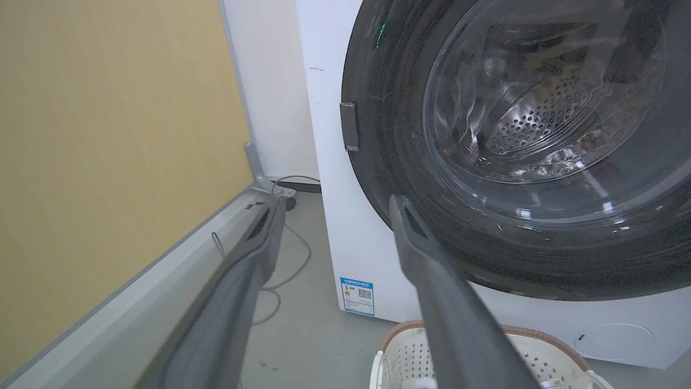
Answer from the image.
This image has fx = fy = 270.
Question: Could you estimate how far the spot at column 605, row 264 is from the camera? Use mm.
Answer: ~317 mm

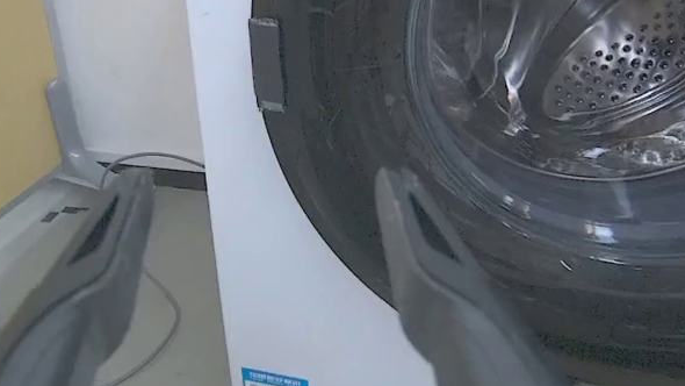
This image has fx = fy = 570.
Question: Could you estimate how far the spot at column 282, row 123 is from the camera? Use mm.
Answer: ~387 mm

